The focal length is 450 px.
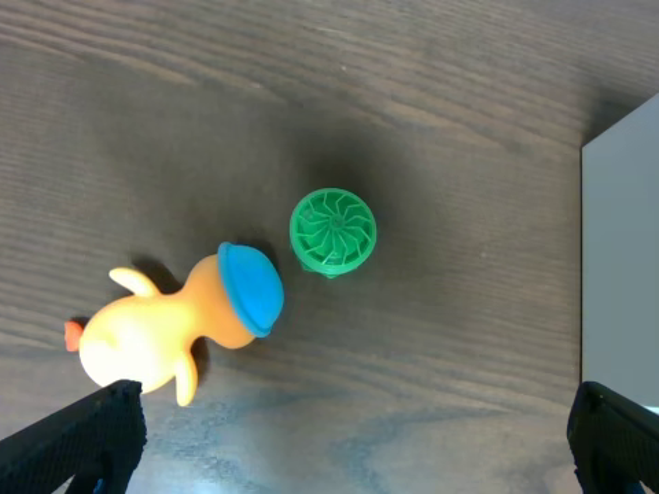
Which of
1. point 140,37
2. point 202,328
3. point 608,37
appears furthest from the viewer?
point 608,37

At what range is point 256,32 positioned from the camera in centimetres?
32.0

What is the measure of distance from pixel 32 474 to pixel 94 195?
0.788 ft

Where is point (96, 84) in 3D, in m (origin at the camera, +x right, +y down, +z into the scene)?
(-0.151, -0.106, 0.295)

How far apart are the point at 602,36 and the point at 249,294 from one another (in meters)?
0.36

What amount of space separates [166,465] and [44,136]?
0.21 m

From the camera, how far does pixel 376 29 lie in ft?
1.09

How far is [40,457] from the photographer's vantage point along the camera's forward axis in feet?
0.23

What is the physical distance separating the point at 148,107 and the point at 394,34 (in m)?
0.18

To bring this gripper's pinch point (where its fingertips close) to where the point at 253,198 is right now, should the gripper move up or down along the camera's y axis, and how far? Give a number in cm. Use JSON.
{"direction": "up", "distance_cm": 6.5}

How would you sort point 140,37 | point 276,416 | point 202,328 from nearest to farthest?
point 202,328 → point 276,416 → point 140,37

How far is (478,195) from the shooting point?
0.31 metres

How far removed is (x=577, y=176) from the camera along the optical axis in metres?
0.32

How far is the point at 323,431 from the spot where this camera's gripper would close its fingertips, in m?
0.18

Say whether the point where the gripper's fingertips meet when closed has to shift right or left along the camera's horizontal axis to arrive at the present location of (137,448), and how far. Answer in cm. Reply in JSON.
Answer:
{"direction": "left", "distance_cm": 4.5}

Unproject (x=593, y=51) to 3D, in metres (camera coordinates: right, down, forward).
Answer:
(0.219, -0.162, 0.356)

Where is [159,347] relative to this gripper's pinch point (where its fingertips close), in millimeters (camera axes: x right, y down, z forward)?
(-86, 15, 126)

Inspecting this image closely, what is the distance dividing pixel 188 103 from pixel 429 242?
0.18 meters

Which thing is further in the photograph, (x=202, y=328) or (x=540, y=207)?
(x=540, y=207)

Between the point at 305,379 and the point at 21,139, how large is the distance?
0.746ft

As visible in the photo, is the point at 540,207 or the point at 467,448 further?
the point at 540,207

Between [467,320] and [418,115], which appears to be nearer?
[467,320]

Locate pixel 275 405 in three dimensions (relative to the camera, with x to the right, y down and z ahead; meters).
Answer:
(-0.031, 0.091, 0.258)

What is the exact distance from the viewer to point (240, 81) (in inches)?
12.14

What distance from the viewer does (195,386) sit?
0.23 meters

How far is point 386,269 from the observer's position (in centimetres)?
28.7

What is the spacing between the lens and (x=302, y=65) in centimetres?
31.8
